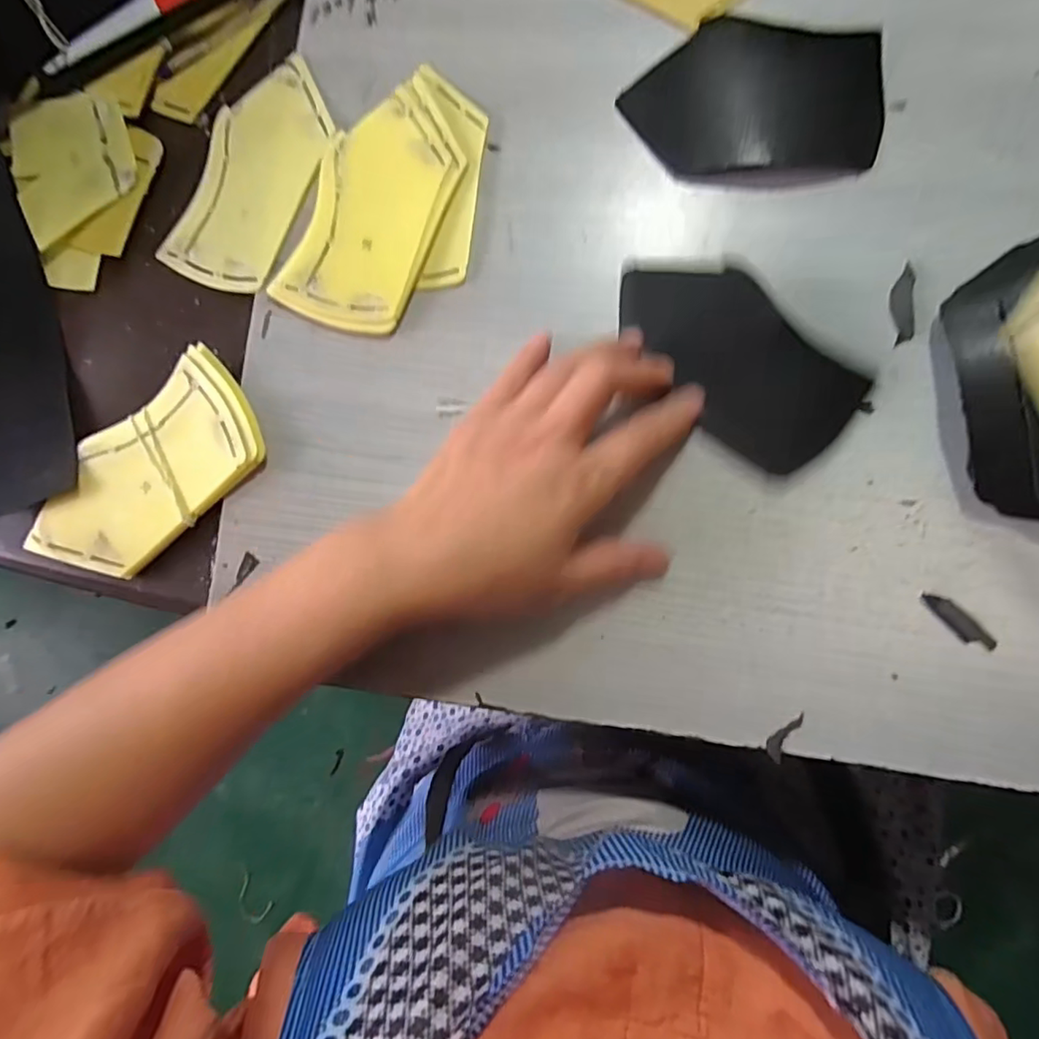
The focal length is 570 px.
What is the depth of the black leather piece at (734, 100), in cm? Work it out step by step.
Endpoints: (615, 102), (885, 102)
Real span ≈ 14.6 cm
Apparent span = 885 - 615 = 270 px
Depth = focal length · real span / apparent span = 570 · 14.6 / 270 = 30.8 cm
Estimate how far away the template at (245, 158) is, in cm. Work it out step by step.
Endpoints: (301, 57), (201, 284)
Real span ≈ 14.8 cm
Apparent span = √((301 - 201)² + (284 - 57)²) = 248 px
Depth = focal length · real span / apparent span = 570 · 14.8 / 248 = 34.0 cm
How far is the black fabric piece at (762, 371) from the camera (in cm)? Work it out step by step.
Endpoints: (627, 269), (831, 444)
Real span ≈ 13.6 cm
Apparent span = √((831 - 627)² + (444 - 269)²) = 269 px
Depth = focal length · real span / apparent span = 570 · 13.6 / 269 = 28.8 cm
